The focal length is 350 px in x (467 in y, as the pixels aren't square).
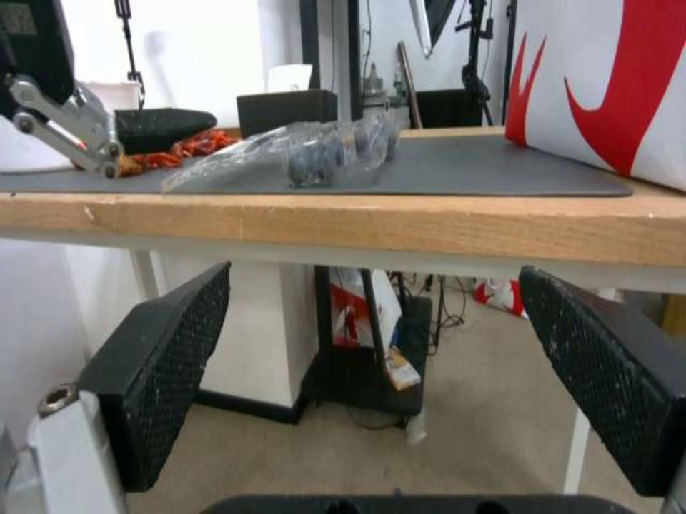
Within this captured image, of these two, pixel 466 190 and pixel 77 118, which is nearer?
pixel 77 118

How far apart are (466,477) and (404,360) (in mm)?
362

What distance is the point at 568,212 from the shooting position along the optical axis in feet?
0.642

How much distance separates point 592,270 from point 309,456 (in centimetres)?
104.9

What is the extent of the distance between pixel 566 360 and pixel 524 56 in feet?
1.264

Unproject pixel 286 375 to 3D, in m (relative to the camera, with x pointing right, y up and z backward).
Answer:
(-0.191, -0.292, -1.176)

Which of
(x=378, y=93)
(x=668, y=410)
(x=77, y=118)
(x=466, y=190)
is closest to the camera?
(x=668, y=410)

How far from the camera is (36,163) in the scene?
0.483m

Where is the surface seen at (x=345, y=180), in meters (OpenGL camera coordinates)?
(0.002, 0.049, -0.284)

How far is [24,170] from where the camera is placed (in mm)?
485

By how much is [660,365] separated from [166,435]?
0.358 ft

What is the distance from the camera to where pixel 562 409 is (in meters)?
1.198

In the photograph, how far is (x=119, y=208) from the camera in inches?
11.85

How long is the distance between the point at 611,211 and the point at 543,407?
4.025ft

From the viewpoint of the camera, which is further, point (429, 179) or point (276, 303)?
point (276, 303)

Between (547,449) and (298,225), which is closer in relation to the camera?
(298,225)

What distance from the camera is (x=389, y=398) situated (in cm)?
118.6

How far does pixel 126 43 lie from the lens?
1.008 metres

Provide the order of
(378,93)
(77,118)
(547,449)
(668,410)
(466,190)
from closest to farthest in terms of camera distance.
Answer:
(668,410) < (77,118) < (466,190) < (547,449) < (378,93)

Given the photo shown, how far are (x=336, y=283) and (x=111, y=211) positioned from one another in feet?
3.275

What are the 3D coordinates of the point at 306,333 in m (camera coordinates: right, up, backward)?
(-0.135, -0.204, -1.288)

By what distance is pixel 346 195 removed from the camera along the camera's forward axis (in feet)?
0.866

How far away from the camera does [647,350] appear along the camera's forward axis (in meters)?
0.076
